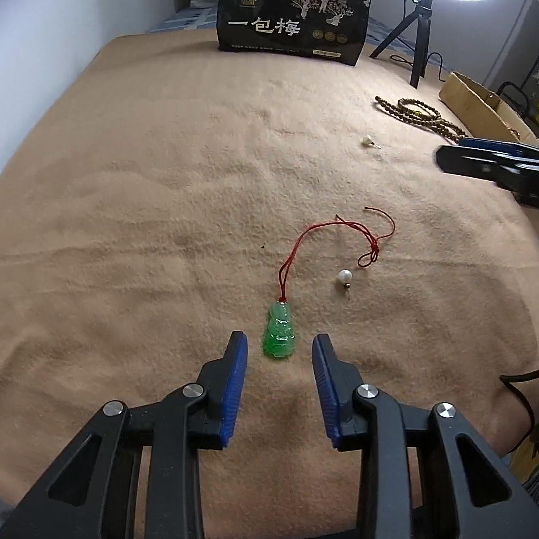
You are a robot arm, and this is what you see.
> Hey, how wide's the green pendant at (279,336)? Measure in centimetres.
The green pendant at (279,336) has a width of 1.5 cm.
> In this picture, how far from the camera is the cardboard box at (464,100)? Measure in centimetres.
The estimated depth of the cardboard box at (464,100) from the camera is 27.3 cm.
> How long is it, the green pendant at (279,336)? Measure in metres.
The true length of the green pendant at (279,336), not its pixel size, is 0.031 m.
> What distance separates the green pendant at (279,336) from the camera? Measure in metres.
The camera is separated from the green pendant at (279,336) by 0.141 m.
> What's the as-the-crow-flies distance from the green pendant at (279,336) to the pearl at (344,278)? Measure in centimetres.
From the green pendant at (279,336) to the pearl at (344,278) it is 5.3 cm.
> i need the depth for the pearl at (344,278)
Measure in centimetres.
The estimated depth of the pearl at (344,278) from the camera is 15.7 cm.
